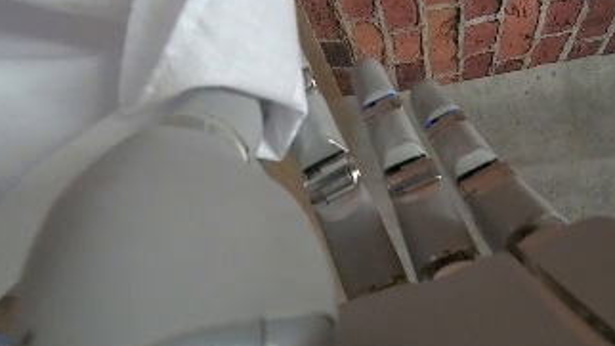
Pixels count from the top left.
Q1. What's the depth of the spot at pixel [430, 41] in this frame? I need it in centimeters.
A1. 81.6 centimeters

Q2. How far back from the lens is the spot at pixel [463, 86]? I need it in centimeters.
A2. 95.0 centimeters

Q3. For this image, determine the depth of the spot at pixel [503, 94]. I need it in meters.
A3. 0.981 meters

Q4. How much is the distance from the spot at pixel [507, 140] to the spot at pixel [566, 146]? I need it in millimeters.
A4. 120 millimeters

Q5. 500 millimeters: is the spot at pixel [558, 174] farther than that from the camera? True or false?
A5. true

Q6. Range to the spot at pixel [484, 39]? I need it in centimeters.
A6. 81.0 centimeters

